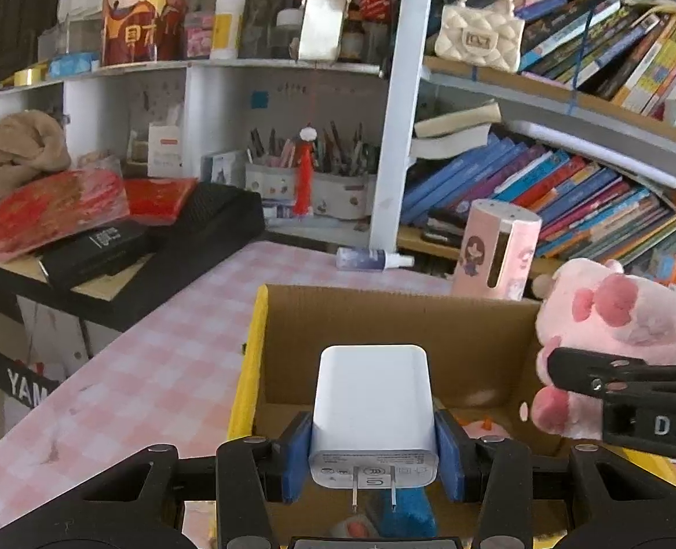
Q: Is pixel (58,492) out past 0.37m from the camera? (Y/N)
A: N.
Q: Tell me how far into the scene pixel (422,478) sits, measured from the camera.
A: 12.3cm.
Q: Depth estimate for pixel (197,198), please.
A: 69.6cm.
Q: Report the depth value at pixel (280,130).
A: 92.9cm.
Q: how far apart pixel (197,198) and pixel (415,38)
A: 42.5cm.
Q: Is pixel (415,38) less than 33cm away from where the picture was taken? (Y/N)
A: N.
